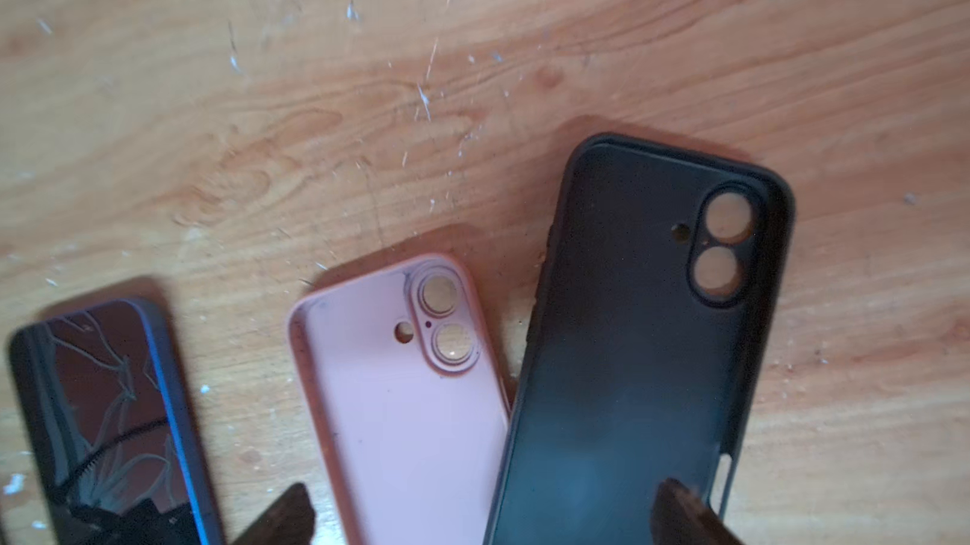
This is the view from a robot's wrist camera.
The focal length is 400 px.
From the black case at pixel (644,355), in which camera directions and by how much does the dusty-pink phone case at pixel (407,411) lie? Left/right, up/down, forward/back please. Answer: left: 86 mm, down: 23 mm, forward: 14 mm
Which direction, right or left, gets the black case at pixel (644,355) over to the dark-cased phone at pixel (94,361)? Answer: left
